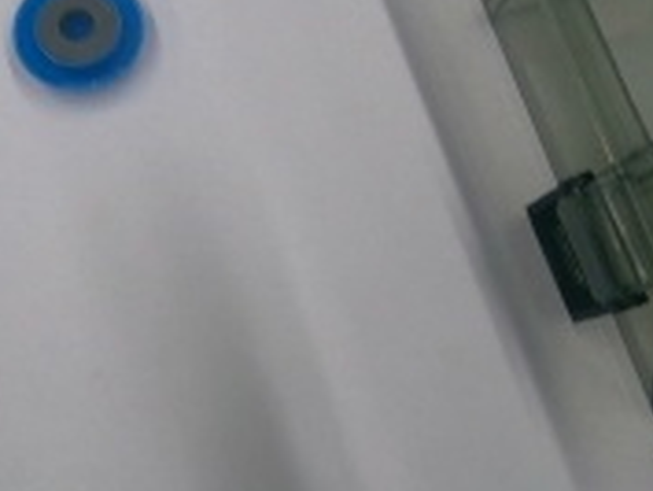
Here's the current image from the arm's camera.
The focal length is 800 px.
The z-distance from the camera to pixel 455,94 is 7.3 in.
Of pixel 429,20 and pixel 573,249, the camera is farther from pixel 429,20.
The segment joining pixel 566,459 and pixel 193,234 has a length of 3.6 in.
